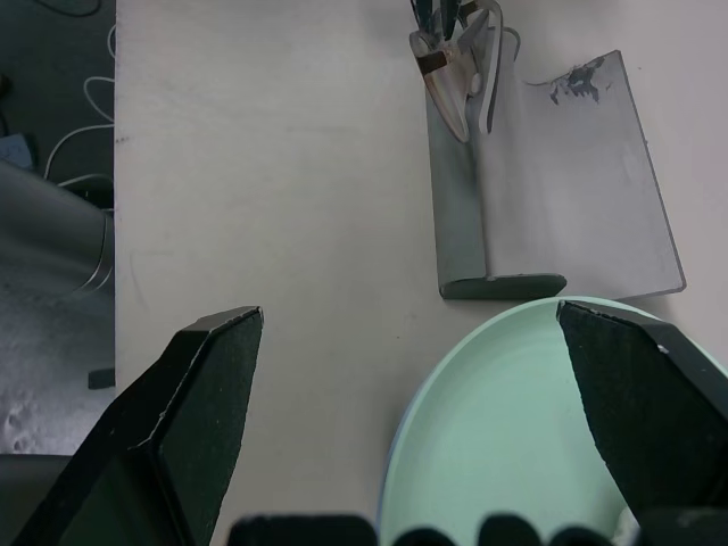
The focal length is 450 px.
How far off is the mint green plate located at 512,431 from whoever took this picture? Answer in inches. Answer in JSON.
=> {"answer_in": 7.2}
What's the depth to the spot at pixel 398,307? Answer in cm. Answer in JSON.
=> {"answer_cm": 20.1}
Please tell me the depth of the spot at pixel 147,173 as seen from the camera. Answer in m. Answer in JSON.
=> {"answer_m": 0.200}
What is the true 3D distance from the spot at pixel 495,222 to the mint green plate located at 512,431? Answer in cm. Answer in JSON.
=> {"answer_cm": 9.3}
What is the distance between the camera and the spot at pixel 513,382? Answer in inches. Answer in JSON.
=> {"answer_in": 7.4}
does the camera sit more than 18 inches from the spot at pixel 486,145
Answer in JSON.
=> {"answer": false}
